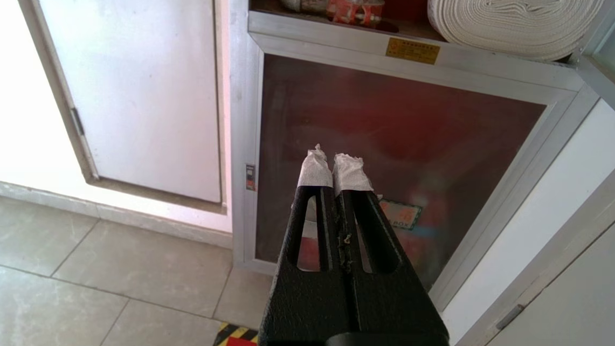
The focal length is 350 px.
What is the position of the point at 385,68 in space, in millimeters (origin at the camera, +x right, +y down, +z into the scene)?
(145, -197, 662)

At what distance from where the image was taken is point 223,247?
4.479 ft

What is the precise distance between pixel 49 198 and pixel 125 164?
42.6cm

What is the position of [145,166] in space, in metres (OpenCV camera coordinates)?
(-0.582, -0.024, 1.240)

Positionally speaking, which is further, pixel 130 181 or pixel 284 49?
pixel 130 181

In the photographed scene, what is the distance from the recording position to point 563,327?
644 mm

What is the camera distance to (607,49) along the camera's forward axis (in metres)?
0.576

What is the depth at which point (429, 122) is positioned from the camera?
0.716 metres

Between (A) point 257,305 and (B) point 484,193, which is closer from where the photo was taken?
(B) point 484,193

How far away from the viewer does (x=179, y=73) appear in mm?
984

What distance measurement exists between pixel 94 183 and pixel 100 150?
0.164m

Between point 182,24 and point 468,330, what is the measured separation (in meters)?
1.089

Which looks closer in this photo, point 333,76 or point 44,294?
point 333,76

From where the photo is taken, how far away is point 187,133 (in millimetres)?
1113

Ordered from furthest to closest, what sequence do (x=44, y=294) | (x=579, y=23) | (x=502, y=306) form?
(x=44, y=294) → (x=502, y=306) → (x=579, y=23)

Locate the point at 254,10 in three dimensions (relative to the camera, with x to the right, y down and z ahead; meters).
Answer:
(-0.099, -0.299, 0.644)

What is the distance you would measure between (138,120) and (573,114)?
1136 mm

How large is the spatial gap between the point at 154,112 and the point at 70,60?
0.277m

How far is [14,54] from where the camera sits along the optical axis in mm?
1005

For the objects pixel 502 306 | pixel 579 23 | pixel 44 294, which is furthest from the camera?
pixel 44 294

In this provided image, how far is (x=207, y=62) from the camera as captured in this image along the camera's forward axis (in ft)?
3.121

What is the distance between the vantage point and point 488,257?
0.891 meters

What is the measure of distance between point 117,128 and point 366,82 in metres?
0.882
